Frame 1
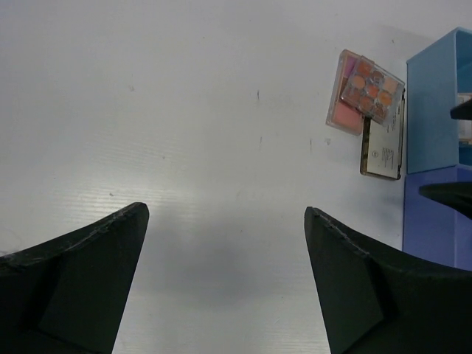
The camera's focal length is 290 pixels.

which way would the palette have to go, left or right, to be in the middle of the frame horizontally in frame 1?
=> left
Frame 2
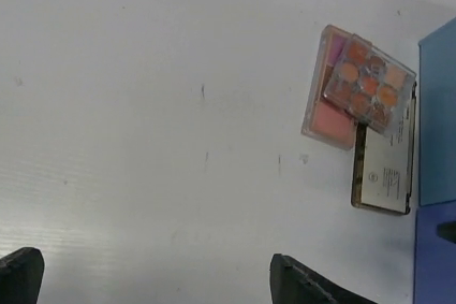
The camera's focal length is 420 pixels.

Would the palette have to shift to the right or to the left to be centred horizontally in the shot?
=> left
